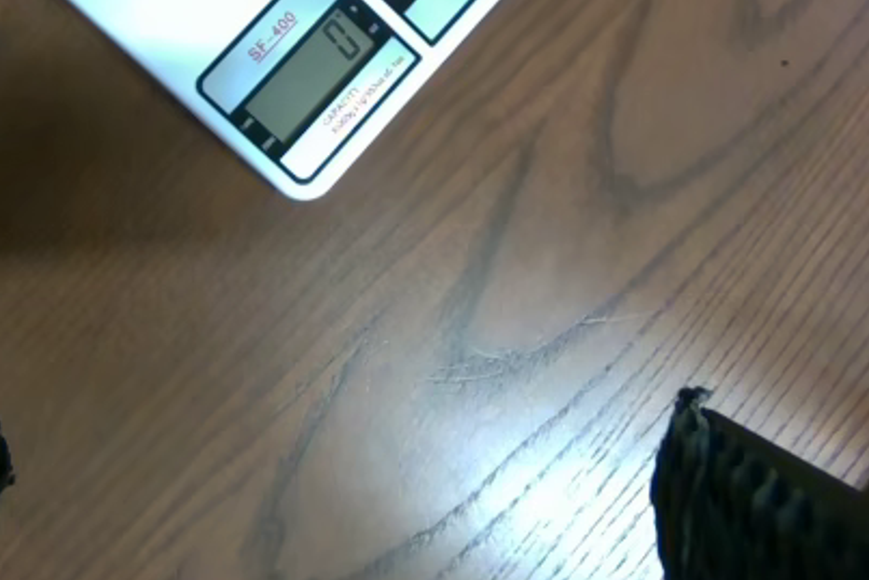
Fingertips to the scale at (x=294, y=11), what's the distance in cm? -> 19.4 centimeters.
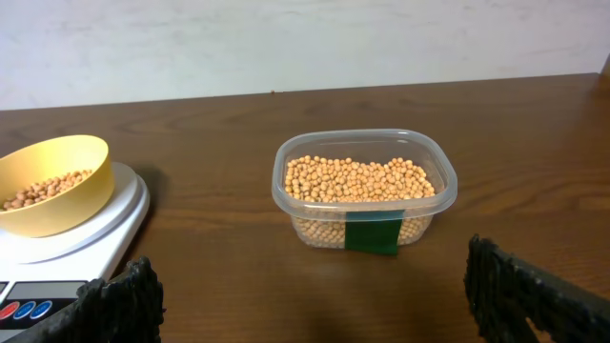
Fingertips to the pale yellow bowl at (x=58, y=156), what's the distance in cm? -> 36.4 centimeters.
